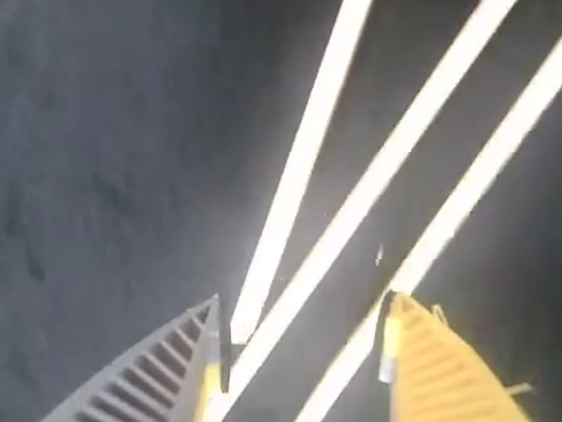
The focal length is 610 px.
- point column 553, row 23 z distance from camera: 12.9 cm.
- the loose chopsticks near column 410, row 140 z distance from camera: 14.0 cm.
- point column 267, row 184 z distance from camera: 14.8 cm.
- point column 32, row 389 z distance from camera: 17.4 cm.
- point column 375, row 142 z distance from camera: 14.1 cm.
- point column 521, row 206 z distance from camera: 14.0 cm.
